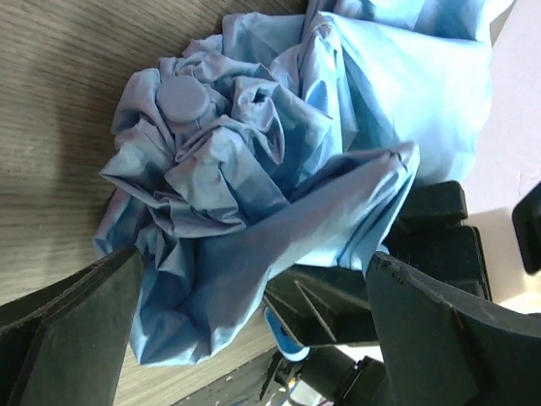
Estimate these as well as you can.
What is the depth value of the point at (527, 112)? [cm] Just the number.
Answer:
64.4
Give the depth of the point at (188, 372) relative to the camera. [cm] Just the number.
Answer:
28.2
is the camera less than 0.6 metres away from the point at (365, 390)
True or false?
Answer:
true
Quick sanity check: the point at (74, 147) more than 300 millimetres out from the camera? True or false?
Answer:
false
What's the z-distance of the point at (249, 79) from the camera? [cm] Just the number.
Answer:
13.7
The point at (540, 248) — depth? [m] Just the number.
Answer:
0.180
